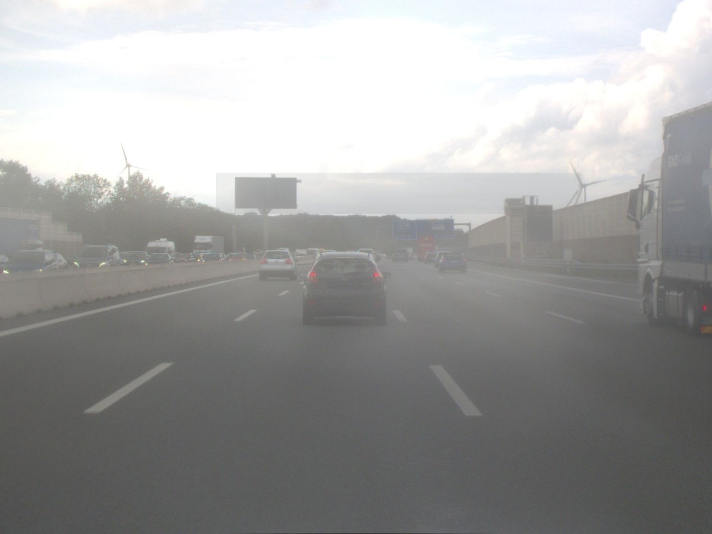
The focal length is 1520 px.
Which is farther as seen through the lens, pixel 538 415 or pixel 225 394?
pixel 225 394

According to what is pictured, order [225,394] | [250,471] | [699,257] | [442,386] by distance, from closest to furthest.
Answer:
[250,471], [225,394], [442,386], [699,257]

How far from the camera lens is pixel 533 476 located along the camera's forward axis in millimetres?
10160

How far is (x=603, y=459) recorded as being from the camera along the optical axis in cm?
1122

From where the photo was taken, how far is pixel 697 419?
13670mm

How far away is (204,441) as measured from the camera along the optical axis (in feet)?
39.1

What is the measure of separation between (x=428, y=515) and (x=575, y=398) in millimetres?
7041

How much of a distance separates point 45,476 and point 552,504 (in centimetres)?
333

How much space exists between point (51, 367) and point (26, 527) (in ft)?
35.3

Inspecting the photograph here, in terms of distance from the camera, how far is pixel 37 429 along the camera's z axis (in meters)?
12.7

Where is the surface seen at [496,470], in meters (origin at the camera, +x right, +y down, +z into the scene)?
(0.96, 1.38, 10.39)

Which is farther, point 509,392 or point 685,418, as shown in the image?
point 509,392

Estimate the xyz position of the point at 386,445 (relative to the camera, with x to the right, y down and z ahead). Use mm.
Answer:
(237, 1368, 11794)

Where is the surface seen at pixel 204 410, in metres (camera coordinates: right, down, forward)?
(-1.40, 1.32, 14.06)

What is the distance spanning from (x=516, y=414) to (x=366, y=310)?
14525 millimetres

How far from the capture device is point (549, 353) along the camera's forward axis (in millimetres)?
21884

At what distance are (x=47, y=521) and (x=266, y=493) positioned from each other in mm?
1488

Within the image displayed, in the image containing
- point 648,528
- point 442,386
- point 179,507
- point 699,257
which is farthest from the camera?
point 699,257

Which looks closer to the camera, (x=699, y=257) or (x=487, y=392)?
(x=487, y=392)

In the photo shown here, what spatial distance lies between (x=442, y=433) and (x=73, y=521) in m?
4.55

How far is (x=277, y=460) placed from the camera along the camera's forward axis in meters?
10.9

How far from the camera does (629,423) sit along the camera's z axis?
1324cm

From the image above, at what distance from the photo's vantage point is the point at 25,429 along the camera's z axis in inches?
495
